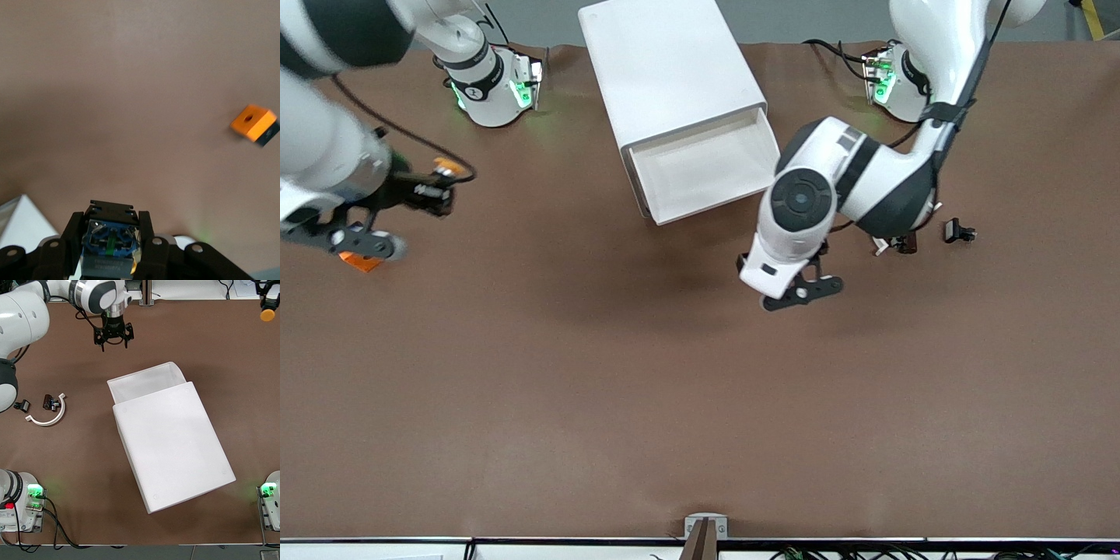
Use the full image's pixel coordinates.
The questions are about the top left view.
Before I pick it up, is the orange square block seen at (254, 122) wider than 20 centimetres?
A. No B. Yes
A

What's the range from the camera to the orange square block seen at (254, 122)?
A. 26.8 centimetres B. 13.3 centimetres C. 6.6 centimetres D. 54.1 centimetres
D

